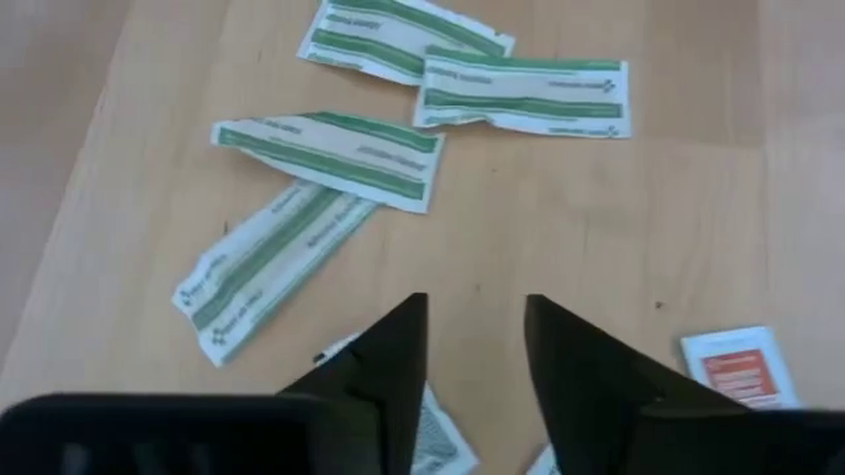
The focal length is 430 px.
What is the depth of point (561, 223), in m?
0.163
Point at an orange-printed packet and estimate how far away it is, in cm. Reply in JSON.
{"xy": [734, 360], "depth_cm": 14.7}
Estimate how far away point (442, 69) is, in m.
0.176
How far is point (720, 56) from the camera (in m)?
0.177
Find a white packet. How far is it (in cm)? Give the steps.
Location: (538, 96)
Edges: (421, 86), (628, 99)
Apparent size = √((628 − 421)² + (99 − 86)²) = 207 px
True size ≈ 8.4 cm
Distance from the camera = focal length × true size ÷ apparent size = 430 × 8.4 ÷ 207 = 17.4 cm
